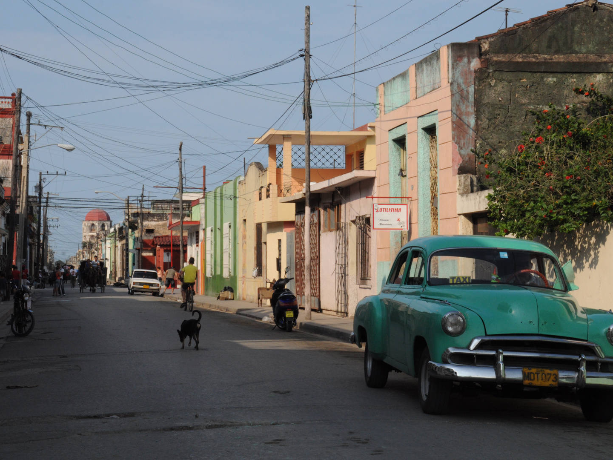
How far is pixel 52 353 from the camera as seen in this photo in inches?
541

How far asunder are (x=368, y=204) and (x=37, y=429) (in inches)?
673

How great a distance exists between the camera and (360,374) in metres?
11.0

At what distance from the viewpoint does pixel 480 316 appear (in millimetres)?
7051

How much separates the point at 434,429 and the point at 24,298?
42.3 feet

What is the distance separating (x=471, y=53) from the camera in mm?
18132

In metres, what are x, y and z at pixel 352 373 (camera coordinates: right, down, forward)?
(0.67, 2.07, 11.05)

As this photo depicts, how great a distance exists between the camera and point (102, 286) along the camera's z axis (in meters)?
50.1

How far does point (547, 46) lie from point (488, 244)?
1145cm

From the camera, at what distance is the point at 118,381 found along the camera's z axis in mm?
9990

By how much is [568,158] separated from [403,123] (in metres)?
8.20

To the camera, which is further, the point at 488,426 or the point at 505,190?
the point at 505,190

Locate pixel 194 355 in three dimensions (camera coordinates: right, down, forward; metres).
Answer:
(-1.88, 2.12, 12.89)

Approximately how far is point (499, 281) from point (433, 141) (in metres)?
11.9

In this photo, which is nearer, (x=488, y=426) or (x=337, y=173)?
(x=488, y=426)

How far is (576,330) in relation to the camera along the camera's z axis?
23.1 feet

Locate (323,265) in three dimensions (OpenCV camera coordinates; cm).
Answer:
(62, 130, 2764)

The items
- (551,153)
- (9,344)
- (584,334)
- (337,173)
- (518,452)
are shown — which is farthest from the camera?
(337,173)

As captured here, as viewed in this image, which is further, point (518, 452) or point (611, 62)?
point (611, 62)

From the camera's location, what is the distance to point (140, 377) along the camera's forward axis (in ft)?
34.0

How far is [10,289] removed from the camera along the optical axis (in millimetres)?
36062

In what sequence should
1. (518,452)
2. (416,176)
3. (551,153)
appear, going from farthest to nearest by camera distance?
(416,176)
(551,153)
(518,452)

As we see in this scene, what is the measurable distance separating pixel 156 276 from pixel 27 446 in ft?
140
